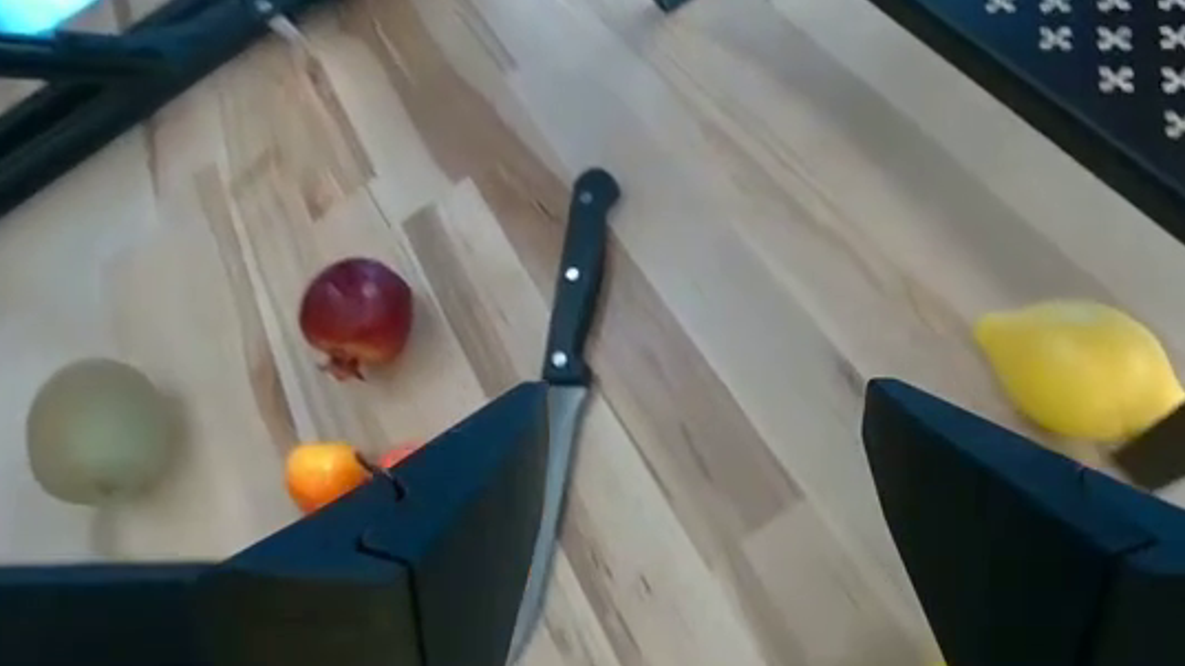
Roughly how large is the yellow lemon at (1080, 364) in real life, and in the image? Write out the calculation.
Real size ≈ 5.1 cm
Edge pixels: (1043, 300), (1124, 440)
Size in the image = √((1124 − 1043)² + (440 − 300)²) = 162 px
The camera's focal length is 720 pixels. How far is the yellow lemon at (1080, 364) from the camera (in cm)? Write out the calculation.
Distance = focal length × real size / size in the image = 720 × 5.1 / 162 = 22.7 cm
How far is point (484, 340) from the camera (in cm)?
32.9
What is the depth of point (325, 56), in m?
0.46
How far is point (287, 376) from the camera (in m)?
0.35
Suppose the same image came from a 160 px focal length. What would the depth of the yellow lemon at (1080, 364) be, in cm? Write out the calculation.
Distance = focal length × real size / size in the image = 160 × 5.1 / 162 = 5.0 cm
